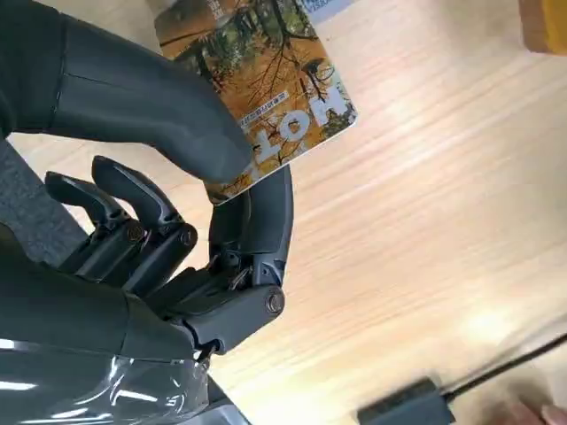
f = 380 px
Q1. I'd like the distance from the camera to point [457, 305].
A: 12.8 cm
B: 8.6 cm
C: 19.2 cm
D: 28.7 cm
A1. D

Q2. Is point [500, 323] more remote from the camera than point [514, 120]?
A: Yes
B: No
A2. A

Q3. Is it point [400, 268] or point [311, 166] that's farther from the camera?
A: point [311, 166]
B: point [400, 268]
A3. B

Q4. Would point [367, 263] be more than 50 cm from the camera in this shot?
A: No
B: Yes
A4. A

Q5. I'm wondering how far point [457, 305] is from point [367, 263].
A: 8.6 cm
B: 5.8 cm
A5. A

